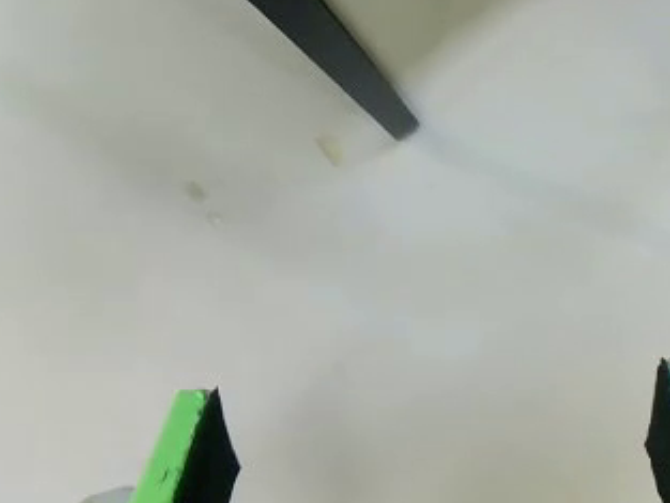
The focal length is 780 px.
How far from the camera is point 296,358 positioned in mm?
300

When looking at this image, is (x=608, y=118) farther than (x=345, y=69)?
Yes

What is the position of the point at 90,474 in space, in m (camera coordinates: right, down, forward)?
(-0.107, 0.099, 0.322)

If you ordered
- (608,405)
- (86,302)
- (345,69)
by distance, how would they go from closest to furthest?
1. (345,69)
2. (608,405)
3. (86,302)

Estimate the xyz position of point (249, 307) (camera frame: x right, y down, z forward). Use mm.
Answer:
(-34, 22, 306)

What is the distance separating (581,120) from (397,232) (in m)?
0.08

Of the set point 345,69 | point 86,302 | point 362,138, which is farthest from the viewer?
point 86,302

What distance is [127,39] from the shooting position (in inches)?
12.93

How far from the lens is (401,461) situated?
0.29 m

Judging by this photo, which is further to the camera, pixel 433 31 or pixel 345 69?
pixel 433 31

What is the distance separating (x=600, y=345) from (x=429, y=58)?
126mm

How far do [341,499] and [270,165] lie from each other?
0.13 meters

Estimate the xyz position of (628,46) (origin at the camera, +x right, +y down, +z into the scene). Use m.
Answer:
(0.110, -0.076, 0.271)

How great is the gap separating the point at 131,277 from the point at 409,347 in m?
0.12

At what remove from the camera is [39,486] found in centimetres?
32.9

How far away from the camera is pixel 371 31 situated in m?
0.30

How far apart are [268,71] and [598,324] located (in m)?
0.16

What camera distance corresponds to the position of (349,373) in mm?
294

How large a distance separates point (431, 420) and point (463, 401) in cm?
1.4

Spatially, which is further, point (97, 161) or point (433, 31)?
point (97, 161)

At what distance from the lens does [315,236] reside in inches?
11.83

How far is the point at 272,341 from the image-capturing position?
0.30 meters

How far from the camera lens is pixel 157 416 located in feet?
1.03
